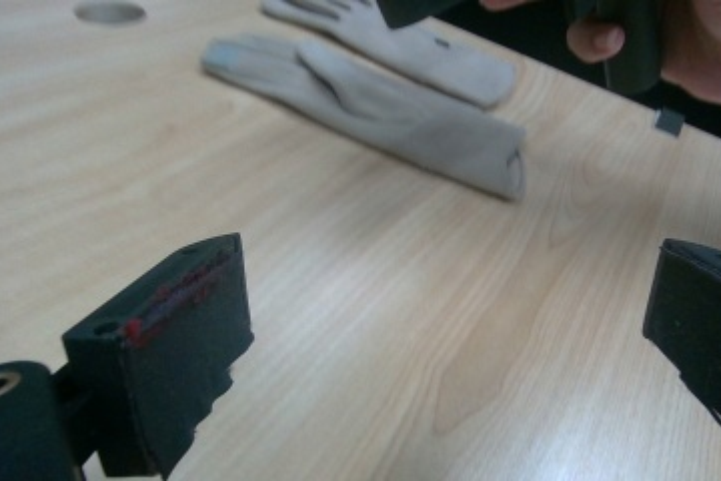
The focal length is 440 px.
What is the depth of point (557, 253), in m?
0.239
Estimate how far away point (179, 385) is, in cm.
6.8
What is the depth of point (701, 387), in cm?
7.9
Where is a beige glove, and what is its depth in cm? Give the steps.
Pixel: (383, 111)
Edge pixels: (214, 41), (521, 167)
Apparent size = √((521 - 214)² + (167 - 41)²) = 332 px
Physical size ≈ 23.8 cm
Depth = focal length · physical size / apparent size = 440 · 23.8 / 332 = 31.5 cm
